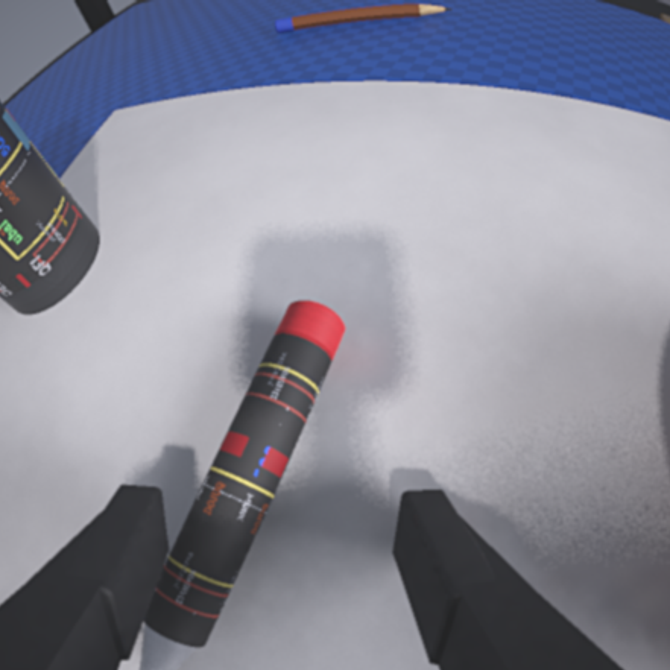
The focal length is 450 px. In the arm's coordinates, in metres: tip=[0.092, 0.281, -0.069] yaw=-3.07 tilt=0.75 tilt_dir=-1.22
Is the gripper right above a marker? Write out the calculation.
Marker: pixel (237, 491)
Where the gripper would land if lowered vertically: (296, 532)
Gap right in the image ≈ -0.009 m
Gap up in the image ≈ 0.008 m
Image right, in the arm's axes = (cos(yaw), sin(yaw)) = (cos(-3.07), sin(-3.07)) = (-0.997, -0.072)
Image up, in the arm's axes = (-sin(yaw), cos(yaw)) = (0.072, -0.997)
Move = gap right × image right + gap up × image up = -0.009 × (-0.997, -0.072) + 0.008 × (0.072, -0.997) = (0.010, -0.007) m
New position = tip + move = (0.092, 0.281) + (0.010, -0.007) = (0.102, 0.274) m
Distance to move = √(0.010² + (-0.007)²) = 0.012 m
Lined up (within 0.02 m)? 0.012 < 0.02, so yes
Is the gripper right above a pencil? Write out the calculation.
Pencil: pixel (356, 15)
Where the gripper would land if lowered vertically: (296, 532)
Gap right in the image ≈ 0.041 m
Gap up in the image ≈ 0.284 m
Image right, in the arm's axes = (cos(yaw), sin(yaw)) = (cos(-3.07), sin(-3.07)) = (-0.997, -0.072)
Image up, in the arm's axes = (-sin(yaw), cos(yaw)) = (0.072, -0.997)
Move = gap right × image right + gap up × image up = 0.041 × (-0.997, -0.072) + 0.284 × (0.072, -0.997) = (-0.020, -0.286) m
New position = tip + move = (0.092, 0.281) + (-0.020, -0.286) = (0.072, -0.005) m
Distance to move = √((-0.020)² + (-0.286)²) = 0.287 m
Lined up (within 0.02 m)? 0.287 ≥ 0.02, so no
